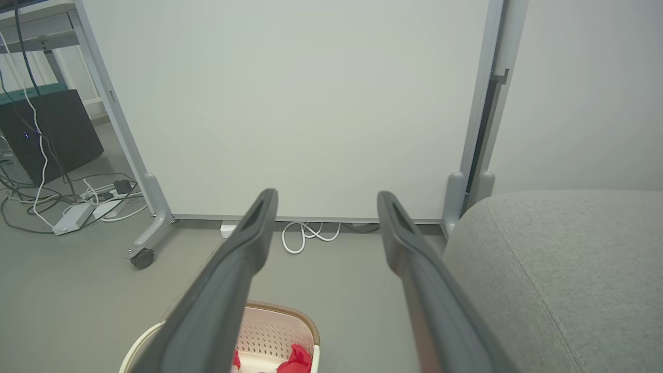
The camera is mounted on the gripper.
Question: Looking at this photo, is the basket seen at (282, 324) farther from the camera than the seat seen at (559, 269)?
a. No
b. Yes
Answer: b

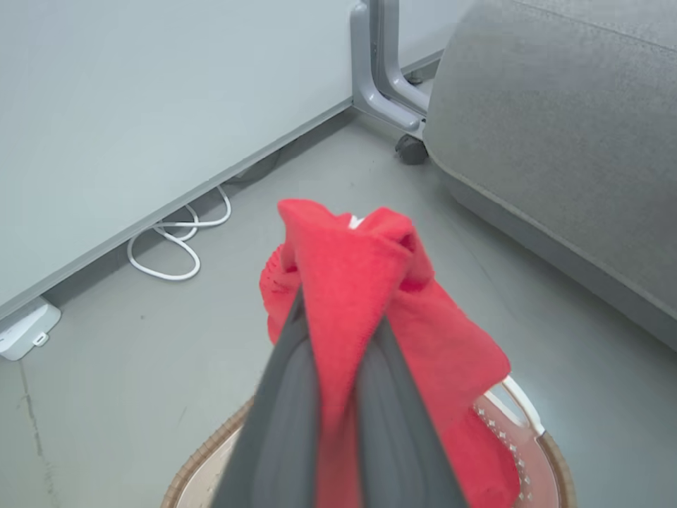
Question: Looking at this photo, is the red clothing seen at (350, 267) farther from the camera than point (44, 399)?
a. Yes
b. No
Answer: b

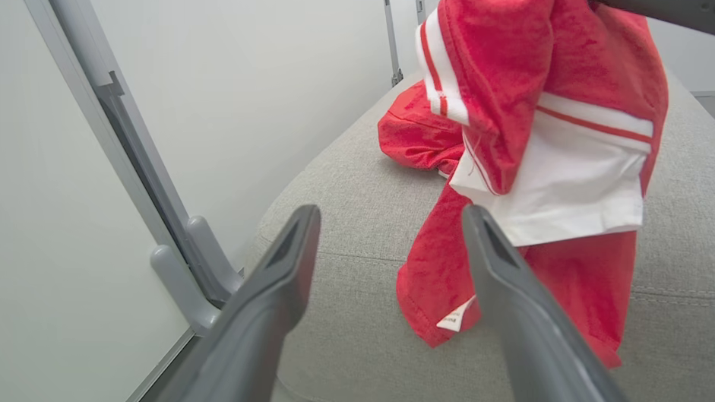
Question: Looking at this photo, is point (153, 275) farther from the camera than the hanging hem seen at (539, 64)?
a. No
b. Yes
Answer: b

